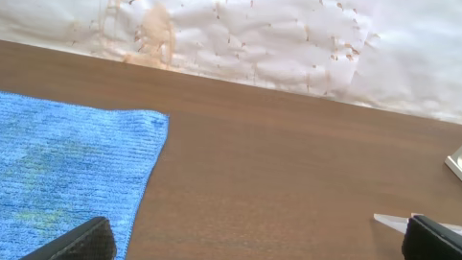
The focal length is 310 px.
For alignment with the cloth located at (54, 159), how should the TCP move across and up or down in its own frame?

left: 22.4 centimeters; down: 11.1 centimeters

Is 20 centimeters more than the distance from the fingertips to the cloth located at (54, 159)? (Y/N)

N

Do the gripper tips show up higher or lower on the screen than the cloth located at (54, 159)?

lower

